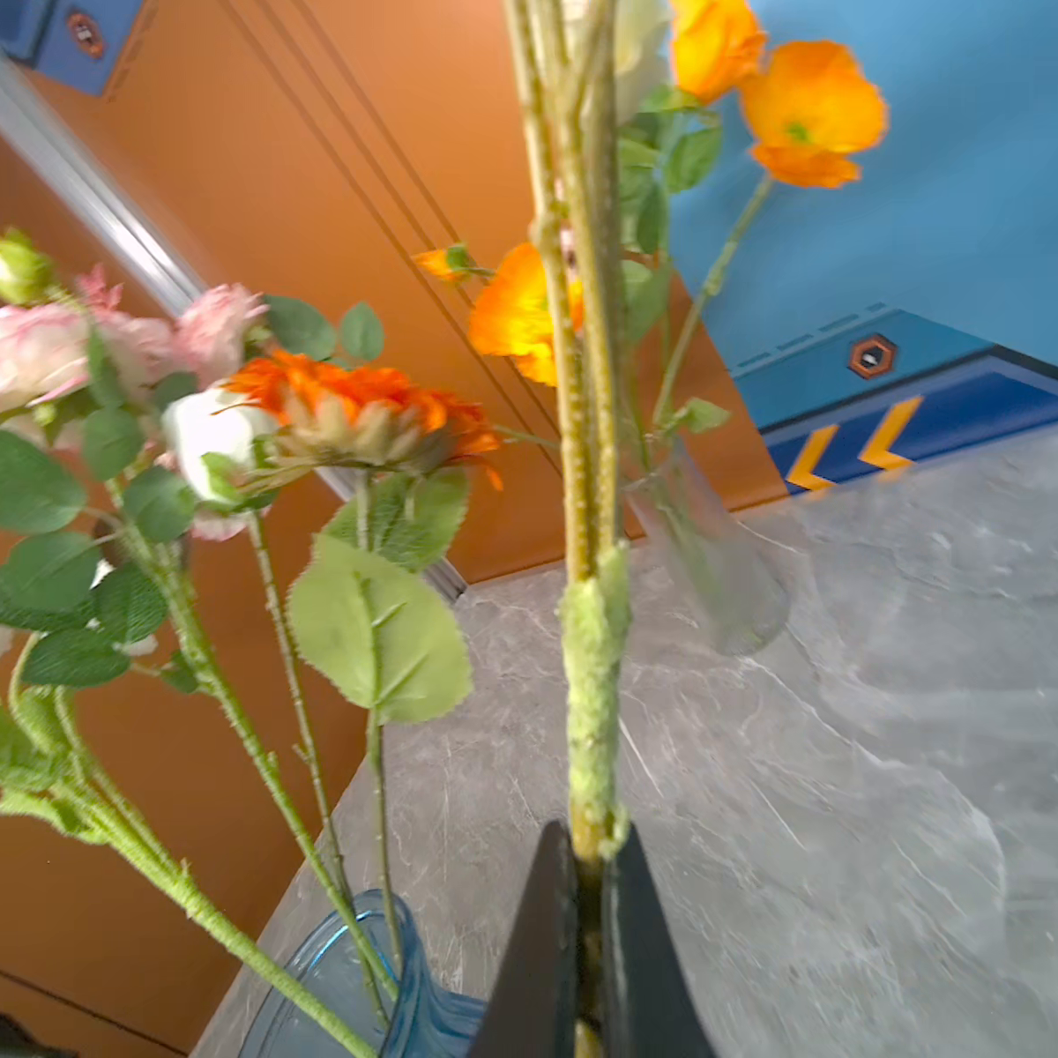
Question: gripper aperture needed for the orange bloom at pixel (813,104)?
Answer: 5.5 cm

